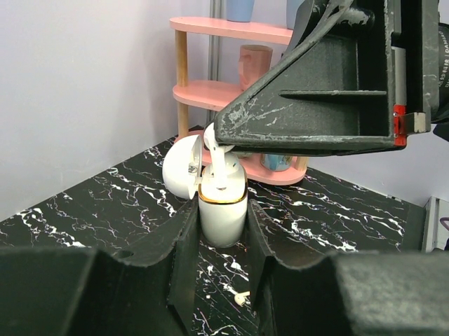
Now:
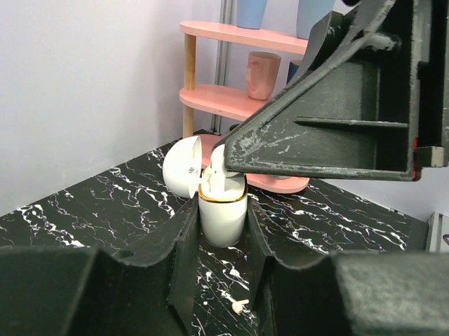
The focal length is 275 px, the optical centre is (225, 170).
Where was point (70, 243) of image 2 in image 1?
[71, 244]
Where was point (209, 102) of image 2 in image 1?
[203, 98]
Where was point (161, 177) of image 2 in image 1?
[160, 176]
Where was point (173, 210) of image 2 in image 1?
[172, 207]
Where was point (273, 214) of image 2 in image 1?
[271, 206]
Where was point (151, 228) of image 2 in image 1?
[151, 226]
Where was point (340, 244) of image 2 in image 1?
[339, 233]
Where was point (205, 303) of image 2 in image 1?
[207, 297]
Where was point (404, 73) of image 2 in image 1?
moved
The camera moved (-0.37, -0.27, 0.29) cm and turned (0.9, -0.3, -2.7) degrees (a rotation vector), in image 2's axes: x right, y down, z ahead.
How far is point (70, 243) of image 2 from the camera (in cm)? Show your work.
Same point in image 1: (71, 244)
Lens distortion: small
Corrected for the turn = (71, 244) rotated by (-0.9, 0.3, 2.7) degrees = (69, 241)
Disparity in y = 241 − 243 = -2 px, too small to triangulate
Depth ≈ 52.5 cm
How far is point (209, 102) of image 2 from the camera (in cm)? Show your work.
Same point in image 1: (203, 98)
Lens distortion: small
Corrected for the turn = (203, 98) rotated by (-0.9, 0.3, 2.7) degrees = (208, 102)
Disparity in x = 208 − 209 = -1 px, too small to triangulate
Depth ≈ 68.7 cm
